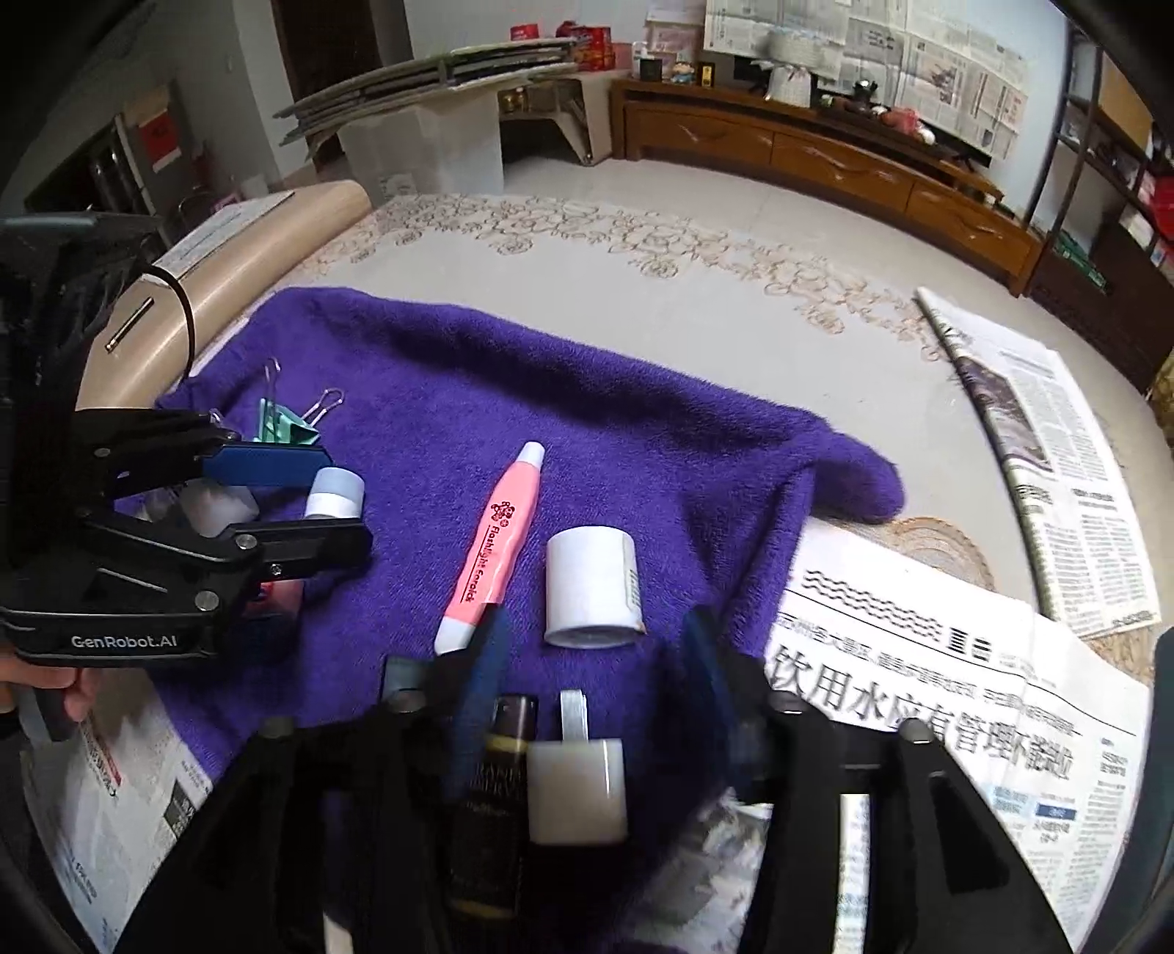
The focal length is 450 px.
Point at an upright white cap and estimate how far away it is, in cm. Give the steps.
Position in the image: (593, 588)
Edges: (545, 587), (639, 587)
Size in pixels = 639 - 545 = 94 px
Actual size: about 2.7 cm
Depth = focal length * actual size / size in pixels = 450 * 2.7 / 94 = 12.9 cm
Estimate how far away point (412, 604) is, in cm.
15.0
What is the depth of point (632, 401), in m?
0.17
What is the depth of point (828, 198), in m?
1.28
